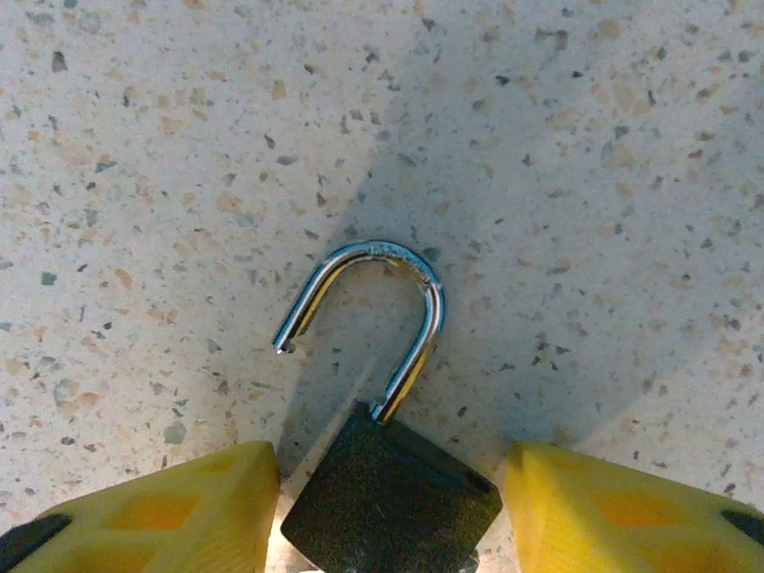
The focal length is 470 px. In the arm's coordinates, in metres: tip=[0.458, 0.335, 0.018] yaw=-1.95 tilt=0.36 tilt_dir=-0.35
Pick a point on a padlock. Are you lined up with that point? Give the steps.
Padlock: at (388, 504)
Going straight down, the gripper lands at: (390, 464)
Error right in the picture ≈ 0.000 m
Error up in the picture ≈ -0.002 m
Picture right, in the arm's axes = (cos(yaw), sin(yaw)) = (cos(-1.95), sin(-1.95)) = (-0.370, -0.929)
Picture up, in the arm's axes = (-sin(yaw), cos(yaw)) = (0.929, -0.370)
Move = error right × picture right + error up × picture up = 0.000 × (-0.370, -0.929) + (-0.002) × (0.929, -0.370) = (-0.002, 0.001) m
New position = tip + move = (0.458, 0.335) + (-0.002, 0.001) = (0.456, 0.336) m
Length of the move = √((-0.002)² + 0.001²) = 0.002 m
Lined up (within 0.02 m)? 0.002 < 0.02, so yes
